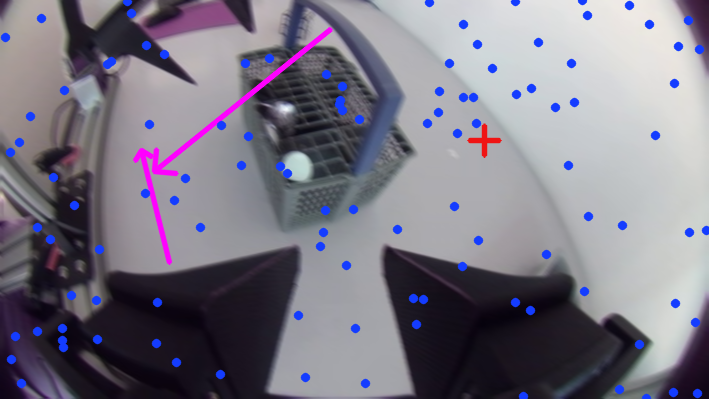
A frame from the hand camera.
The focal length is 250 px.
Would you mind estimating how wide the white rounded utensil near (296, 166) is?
0.9 inches
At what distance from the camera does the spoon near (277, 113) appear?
Approximately 8.3 inches.
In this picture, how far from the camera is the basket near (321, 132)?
9.6 inches or so.
